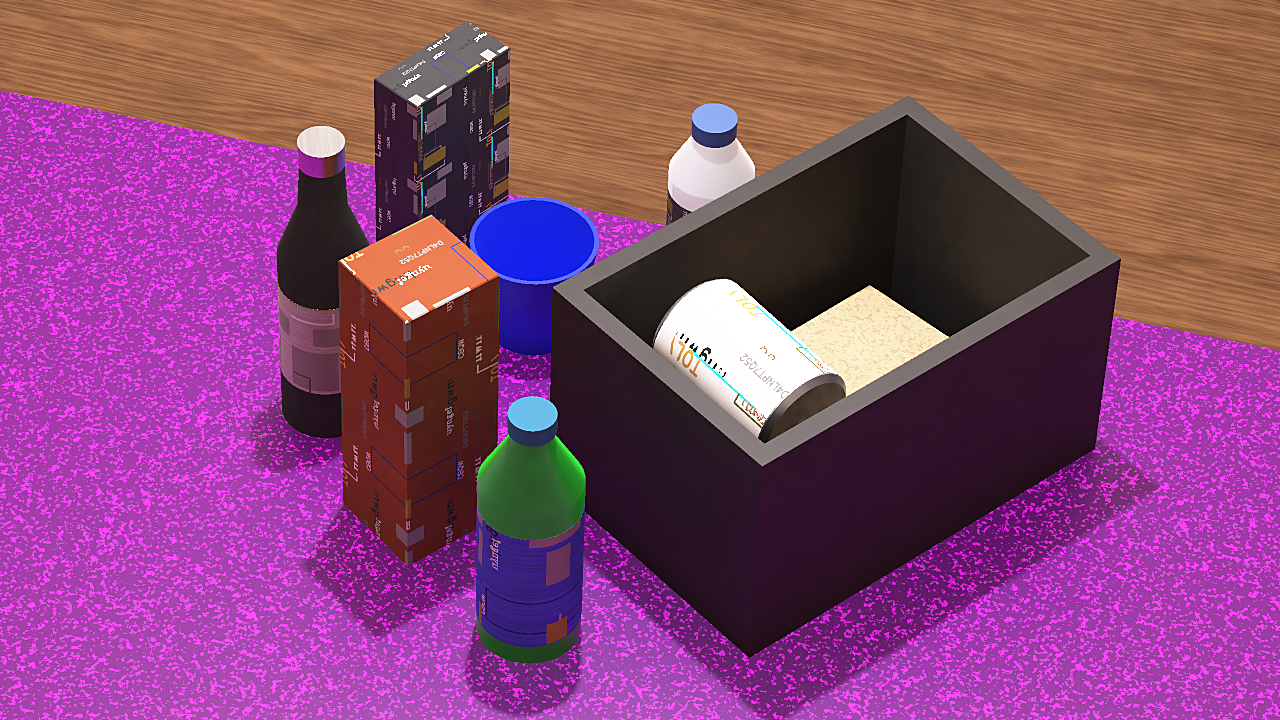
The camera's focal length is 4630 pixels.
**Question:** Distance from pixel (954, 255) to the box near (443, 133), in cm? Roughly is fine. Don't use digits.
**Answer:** thirty-five centimetres

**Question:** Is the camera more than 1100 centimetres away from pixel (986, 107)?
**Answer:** no

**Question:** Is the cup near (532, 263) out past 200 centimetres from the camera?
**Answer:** yes

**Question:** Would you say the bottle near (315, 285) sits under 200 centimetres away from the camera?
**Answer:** no

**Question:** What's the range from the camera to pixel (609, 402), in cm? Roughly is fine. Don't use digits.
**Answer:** two hundred ninety centimetres

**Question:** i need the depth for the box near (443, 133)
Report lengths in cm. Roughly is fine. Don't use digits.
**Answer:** three hundred four centimetres

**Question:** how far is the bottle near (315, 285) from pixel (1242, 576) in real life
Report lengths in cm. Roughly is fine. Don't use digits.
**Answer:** sixty-two centimetres

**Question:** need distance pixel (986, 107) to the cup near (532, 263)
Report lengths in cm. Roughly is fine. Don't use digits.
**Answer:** one hundred forty centimetres

